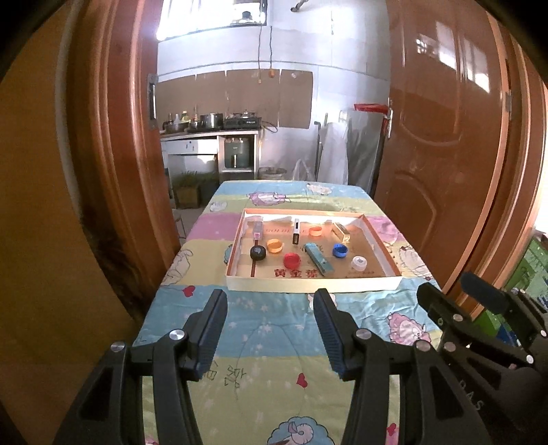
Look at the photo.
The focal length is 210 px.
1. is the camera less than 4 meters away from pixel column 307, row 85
Yes.
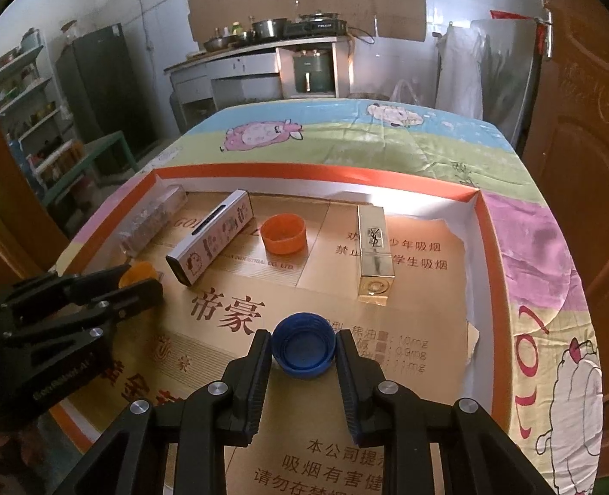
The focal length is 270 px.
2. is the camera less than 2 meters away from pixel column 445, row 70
Yes.
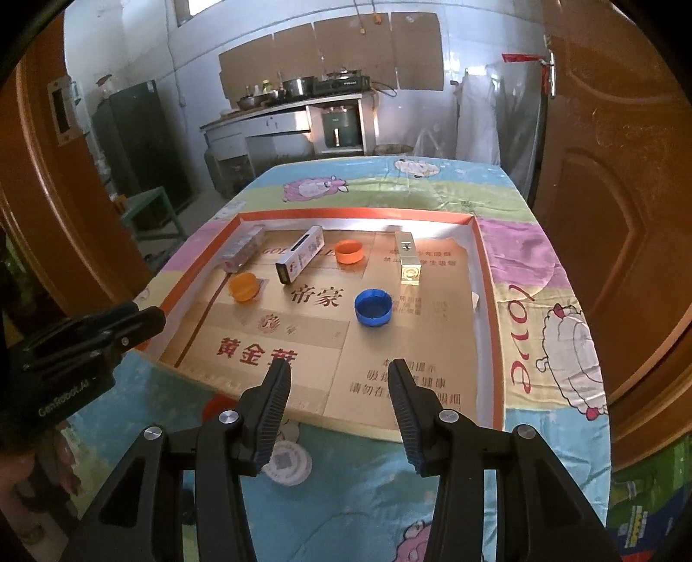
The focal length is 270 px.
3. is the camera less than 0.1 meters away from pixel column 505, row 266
No.
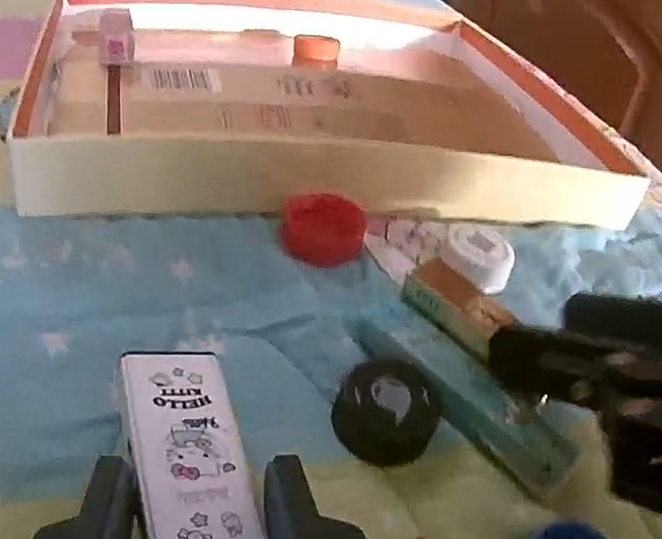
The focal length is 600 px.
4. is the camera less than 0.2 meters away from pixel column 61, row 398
Yes.
